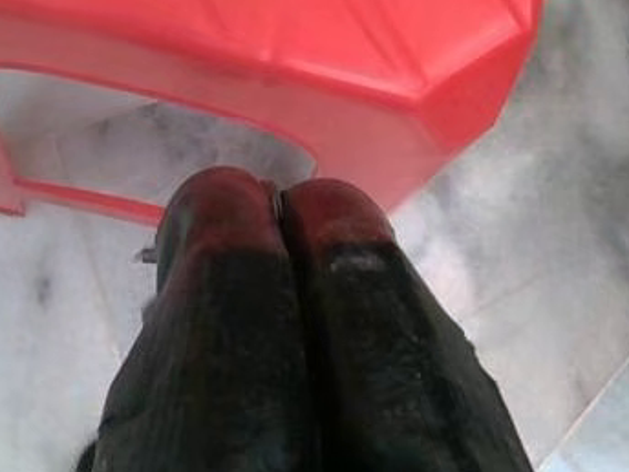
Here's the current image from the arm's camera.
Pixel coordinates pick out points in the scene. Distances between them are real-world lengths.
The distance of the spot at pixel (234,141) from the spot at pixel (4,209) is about 20.7 cm.
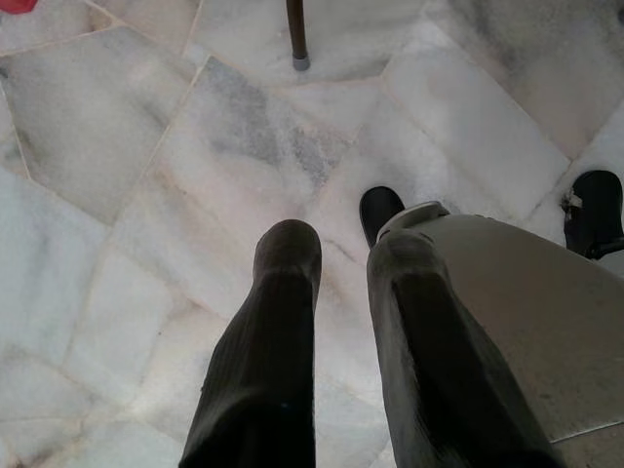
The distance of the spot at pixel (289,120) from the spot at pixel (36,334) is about 58.5 cm.
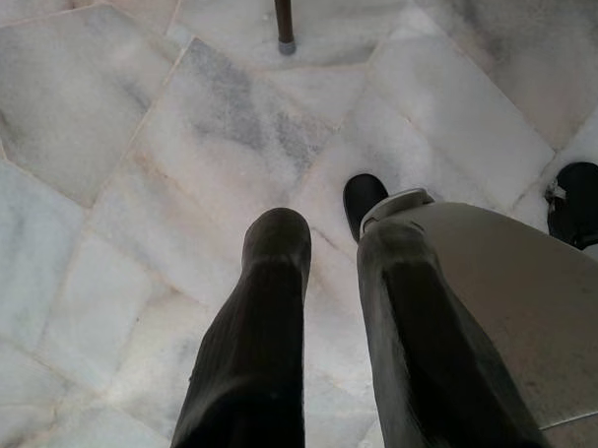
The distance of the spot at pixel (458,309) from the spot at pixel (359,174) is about 54.6 cm.
